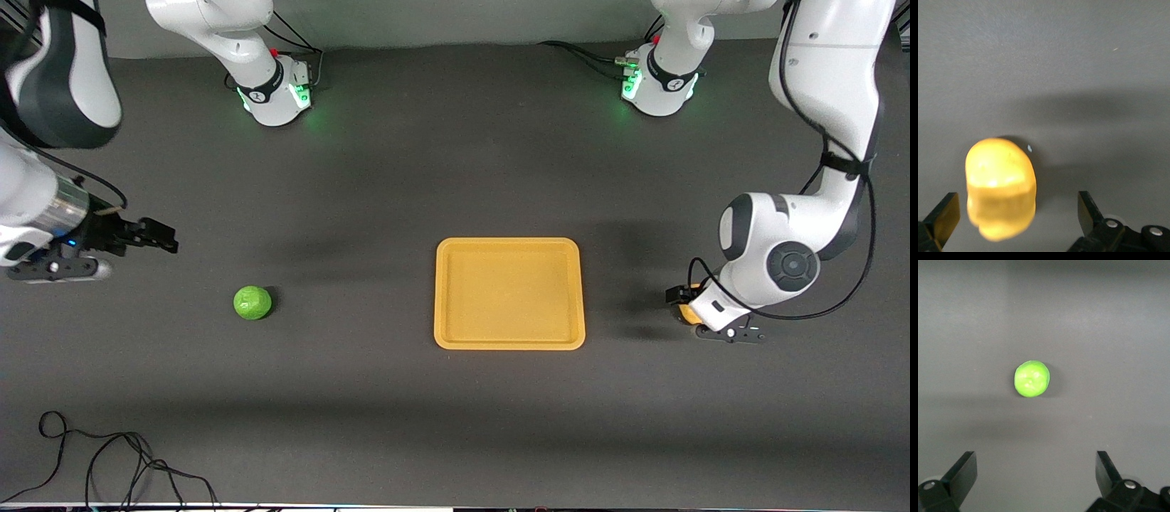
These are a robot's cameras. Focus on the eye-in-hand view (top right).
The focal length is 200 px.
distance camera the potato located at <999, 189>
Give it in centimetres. 16.3 cm
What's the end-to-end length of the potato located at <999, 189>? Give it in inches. 3.5 in
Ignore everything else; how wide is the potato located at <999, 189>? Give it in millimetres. 60 mm
